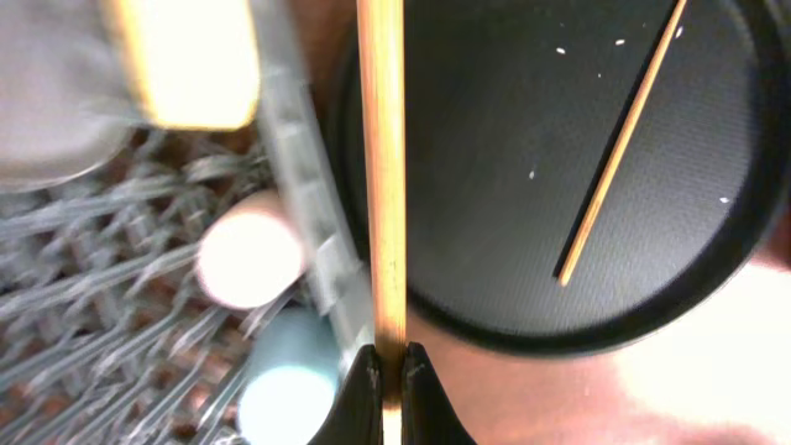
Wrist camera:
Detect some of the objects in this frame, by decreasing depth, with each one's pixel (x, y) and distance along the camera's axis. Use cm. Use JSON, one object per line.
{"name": "black frying pan", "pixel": [516, 109], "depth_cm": 32.6}
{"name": "light blue cup", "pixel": [293, 376], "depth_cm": 25.7}
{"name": "pink cup", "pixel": [252, 254], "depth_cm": 24.4}
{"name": "yellow sponge", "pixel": [189, 63], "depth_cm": 21.7}

